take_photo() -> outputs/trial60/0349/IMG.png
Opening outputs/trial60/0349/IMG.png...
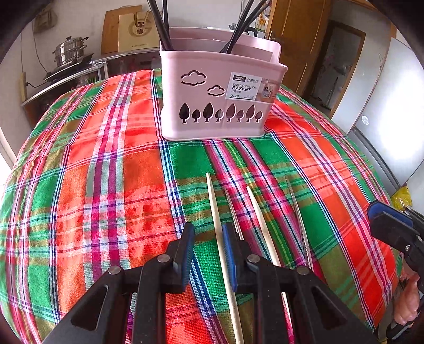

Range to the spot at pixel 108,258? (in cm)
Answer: 10.2 cm.
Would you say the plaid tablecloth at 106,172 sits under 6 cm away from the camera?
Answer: No.
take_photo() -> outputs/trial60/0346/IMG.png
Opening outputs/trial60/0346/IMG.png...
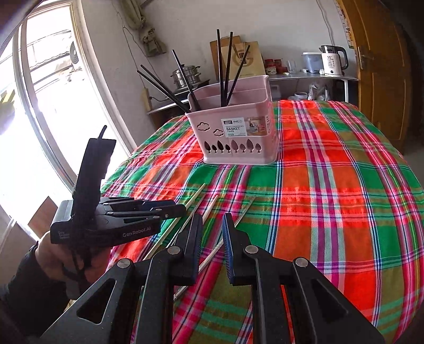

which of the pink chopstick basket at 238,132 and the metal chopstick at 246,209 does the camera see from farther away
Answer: The pink chopstick basket.
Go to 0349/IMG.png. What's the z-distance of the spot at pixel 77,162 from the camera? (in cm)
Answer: 14.9 cm.
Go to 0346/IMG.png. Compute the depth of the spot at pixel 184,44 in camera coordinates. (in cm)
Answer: 127.0 cm.
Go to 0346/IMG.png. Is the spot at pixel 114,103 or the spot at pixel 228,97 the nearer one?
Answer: The spot at pixel 228,97.
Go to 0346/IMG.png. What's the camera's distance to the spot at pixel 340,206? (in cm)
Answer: 15.9 cm.
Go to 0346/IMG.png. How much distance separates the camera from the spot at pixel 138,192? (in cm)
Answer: 32.3 cm.
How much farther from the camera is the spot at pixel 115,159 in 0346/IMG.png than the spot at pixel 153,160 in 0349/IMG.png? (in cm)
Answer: 149.5 cm.
